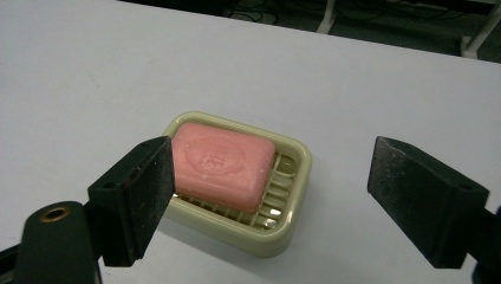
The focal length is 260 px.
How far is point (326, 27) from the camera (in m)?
1.461
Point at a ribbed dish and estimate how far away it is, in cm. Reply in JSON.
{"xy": [298, 172], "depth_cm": 18.7}
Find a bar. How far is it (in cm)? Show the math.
Position in the image: (221, 162)
Edges: (208, 200), (228, 130)
Apparent span = sqrt((228 - 208)**2 + (200 - 130)**2) = 73 px
True span ~ 5.5 cm
Depth = focal length * true span / apparent span = 260 * 5.5 / 73 = 19.6 cm
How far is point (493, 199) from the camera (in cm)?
20.1
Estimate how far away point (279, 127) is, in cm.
25.4
